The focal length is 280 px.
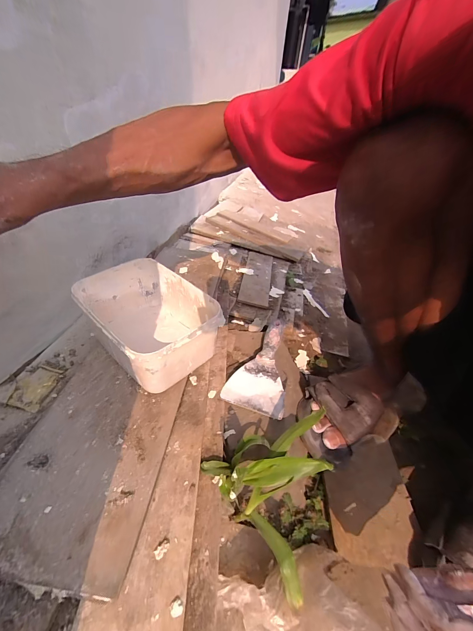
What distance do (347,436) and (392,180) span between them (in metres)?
0.37

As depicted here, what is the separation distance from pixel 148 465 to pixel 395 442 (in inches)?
17.06

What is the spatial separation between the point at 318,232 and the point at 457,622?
1130 millimetres

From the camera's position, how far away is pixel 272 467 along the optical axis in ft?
1.02

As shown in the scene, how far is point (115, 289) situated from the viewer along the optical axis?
44.8 centimetres

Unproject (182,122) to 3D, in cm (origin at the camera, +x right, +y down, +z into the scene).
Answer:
(-5.2, -18.6, 27.0)

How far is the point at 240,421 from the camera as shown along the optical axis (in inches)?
15.77

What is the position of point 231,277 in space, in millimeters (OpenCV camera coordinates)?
(-13, -104, 761)

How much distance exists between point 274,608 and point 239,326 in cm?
44.5

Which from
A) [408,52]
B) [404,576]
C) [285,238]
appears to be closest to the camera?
[408,52]

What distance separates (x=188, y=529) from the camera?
0.928 feet

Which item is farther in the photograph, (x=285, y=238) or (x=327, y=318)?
(x=285, y=238)

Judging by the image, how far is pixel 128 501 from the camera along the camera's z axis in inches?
10.81

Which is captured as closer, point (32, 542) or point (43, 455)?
point (32, 542)

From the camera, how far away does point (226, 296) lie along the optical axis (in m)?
0.61

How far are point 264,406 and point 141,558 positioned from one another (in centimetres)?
22.1

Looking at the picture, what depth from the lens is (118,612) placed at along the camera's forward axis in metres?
0.23

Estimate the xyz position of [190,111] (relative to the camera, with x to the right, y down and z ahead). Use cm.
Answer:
(-4.6, -20.3, 27.8)

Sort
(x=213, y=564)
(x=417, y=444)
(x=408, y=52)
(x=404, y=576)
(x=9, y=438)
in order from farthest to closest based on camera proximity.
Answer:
1. (x=417, y=444)
2. (x=9, y=438)
3. (x=213, y=564)
4. (x=404, y=576)
5. (x=408, y=52)

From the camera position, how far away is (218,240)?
896 millimetres

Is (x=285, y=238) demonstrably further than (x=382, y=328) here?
Yes

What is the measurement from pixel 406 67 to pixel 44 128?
41.2 centimetres

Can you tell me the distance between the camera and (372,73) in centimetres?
20.0
